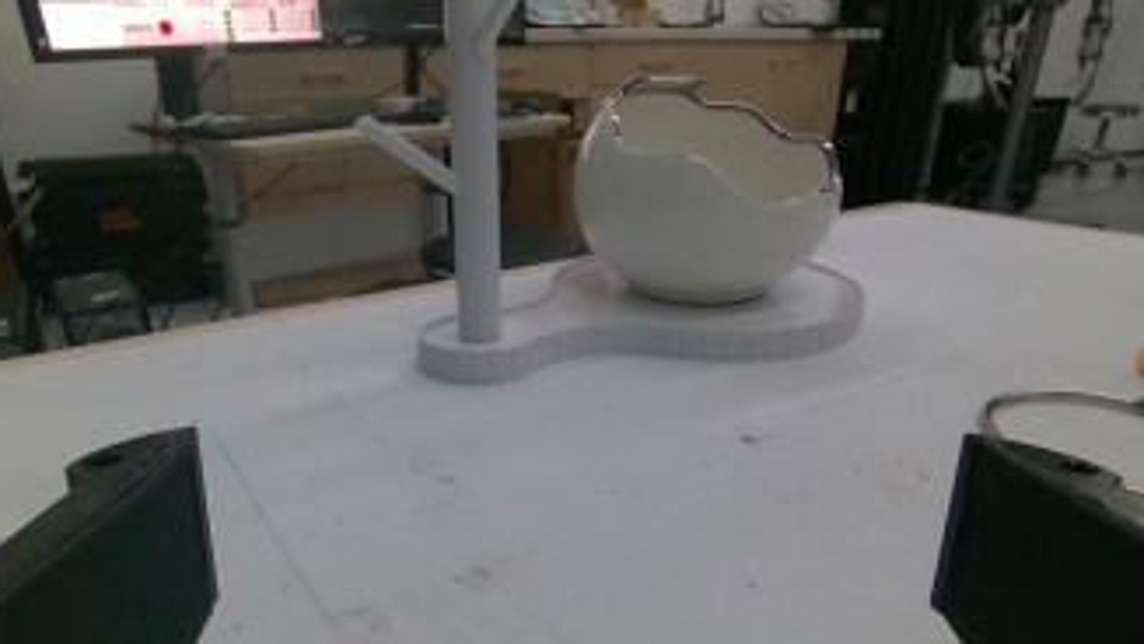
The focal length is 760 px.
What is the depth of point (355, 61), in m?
1.871
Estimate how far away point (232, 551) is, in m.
0.219
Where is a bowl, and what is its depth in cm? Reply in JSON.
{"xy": [704, 187], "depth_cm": 34.5}
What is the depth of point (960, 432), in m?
0.285
